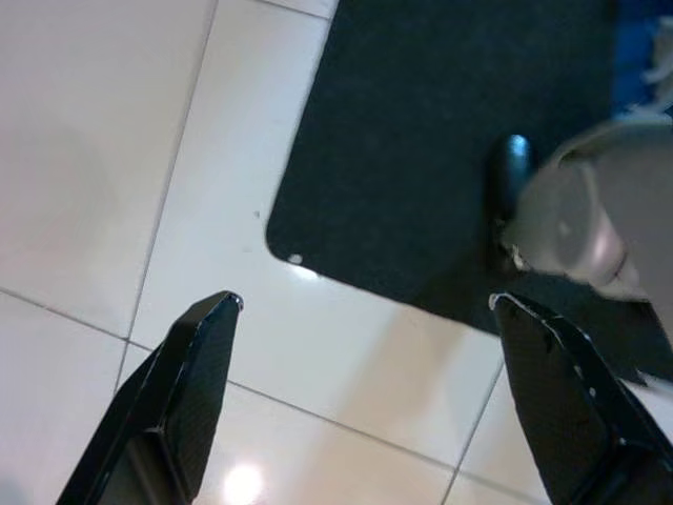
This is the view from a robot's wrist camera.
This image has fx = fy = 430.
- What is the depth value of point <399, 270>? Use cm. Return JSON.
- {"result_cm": 62.6}
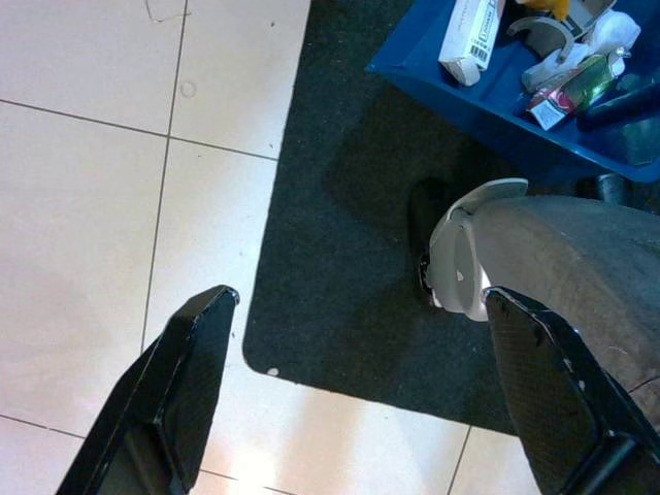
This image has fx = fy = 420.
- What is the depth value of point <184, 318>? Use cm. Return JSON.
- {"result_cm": 8.5}
